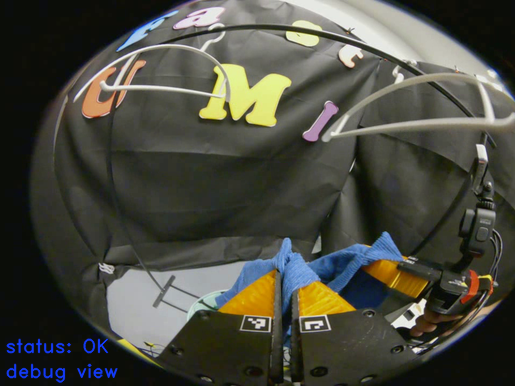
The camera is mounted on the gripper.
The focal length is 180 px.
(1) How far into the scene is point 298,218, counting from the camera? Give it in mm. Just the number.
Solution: 994
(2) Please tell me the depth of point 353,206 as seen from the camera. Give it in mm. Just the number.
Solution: 889
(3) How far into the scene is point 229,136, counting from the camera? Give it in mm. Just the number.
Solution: 639
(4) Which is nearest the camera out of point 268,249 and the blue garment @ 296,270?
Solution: blue garment @ 296,270
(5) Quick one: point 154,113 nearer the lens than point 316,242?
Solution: yes
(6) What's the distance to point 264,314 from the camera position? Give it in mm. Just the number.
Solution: 71
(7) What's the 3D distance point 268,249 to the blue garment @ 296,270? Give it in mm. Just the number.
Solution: 998
